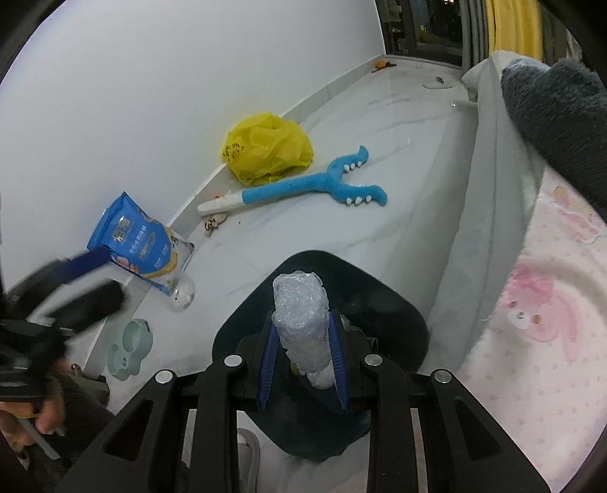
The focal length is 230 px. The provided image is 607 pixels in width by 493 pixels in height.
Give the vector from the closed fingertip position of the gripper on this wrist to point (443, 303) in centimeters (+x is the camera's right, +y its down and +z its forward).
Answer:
(15.3, 1.6, 9.1)

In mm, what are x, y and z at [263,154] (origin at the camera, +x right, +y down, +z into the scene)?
(-138, -355, 750)

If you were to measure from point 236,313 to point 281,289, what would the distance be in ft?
0.677

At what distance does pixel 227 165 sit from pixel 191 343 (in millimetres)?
661

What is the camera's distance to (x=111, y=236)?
21.23 inches

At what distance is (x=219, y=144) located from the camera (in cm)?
79.6

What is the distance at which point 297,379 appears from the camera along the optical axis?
1.553ft

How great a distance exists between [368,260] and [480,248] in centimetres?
41.8

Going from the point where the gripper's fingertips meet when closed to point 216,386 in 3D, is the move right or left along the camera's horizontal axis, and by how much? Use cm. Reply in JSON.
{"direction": "left", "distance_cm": 2.9}

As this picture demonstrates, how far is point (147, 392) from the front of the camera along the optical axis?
5.4 centimetres

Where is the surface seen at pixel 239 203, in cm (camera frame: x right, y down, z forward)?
(-21.6, -17.8, 76.3)

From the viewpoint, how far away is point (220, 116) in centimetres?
73.6

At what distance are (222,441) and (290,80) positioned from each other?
1.230m

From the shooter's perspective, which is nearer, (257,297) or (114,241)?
(257,297)

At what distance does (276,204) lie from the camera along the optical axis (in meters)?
0.786

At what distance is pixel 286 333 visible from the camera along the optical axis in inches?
4.28

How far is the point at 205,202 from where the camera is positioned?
2.612 ft

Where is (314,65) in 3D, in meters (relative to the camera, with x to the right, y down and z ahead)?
(0.061, -1.024, 0.939)

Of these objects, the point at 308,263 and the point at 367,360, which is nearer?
the point at 367,360

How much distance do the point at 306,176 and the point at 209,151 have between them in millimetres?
394

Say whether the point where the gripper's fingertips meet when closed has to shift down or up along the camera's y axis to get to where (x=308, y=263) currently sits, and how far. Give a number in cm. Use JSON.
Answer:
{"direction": "up", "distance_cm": 2.7}

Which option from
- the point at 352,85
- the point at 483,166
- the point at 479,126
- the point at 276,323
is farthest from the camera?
the point at 352,85

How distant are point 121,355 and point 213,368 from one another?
888 millimetres

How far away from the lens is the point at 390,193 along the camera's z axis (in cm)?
67.8

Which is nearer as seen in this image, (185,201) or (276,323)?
(276,323)

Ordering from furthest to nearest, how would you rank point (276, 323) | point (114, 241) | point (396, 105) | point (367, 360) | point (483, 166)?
point (396, 105) > point (114, 241) > point (483, 166) > point (276, 323) > point (367, 360)

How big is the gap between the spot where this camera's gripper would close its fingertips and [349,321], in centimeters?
38.7
